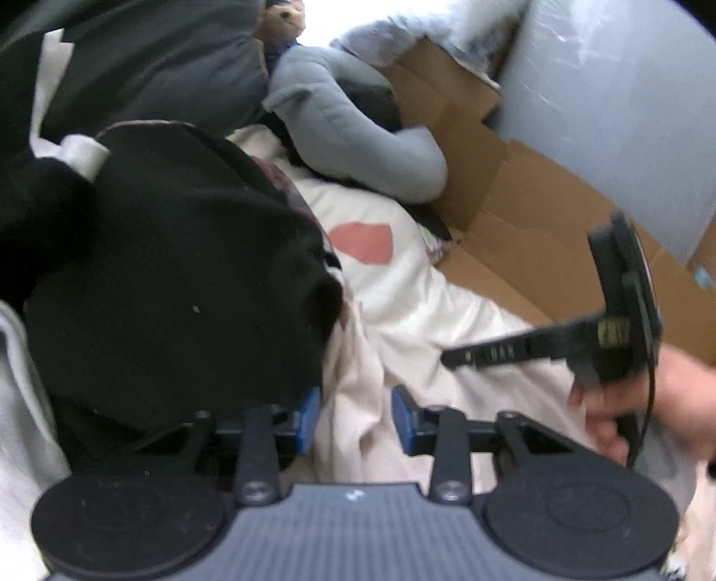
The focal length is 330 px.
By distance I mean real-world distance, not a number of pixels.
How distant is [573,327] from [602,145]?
429 mm

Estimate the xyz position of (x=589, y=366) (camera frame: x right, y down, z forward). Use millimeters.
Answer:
(154, 37, 175)

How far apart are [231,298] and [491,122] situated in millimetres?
554

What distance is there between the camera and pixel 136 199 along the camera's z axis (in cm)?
12.5

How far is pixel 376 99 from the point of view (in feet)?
1.351

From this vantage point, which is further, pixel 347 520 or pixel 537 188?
pixel 537 188

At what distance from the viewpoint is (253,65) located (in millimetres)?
336

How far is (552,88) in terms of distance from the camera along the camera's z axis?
1.245ft

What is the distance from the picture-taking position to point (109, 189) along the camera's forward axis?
0.117 m

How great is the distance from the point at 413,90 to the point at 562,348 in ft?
1.687

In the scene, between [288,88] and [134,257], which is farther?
[288,88]

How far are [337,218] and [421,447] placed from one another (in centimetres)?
27.6

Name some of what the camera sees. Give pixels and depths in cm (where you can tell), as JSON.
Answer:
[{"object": "beige garment", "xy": [354, 380]}, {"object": "black garment", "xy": [179, 286], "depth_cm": 12.0}]

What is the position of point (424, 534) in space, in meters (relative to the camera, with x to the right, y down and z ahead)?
(0.011, 0.038, 0.045)

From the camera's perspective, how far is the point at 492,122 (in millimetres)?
473

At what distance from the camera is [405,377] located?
0.264 metres

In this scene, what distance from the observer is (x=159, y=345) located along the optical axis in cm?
10.7

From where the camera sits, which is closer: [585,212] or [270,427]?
[270,427]
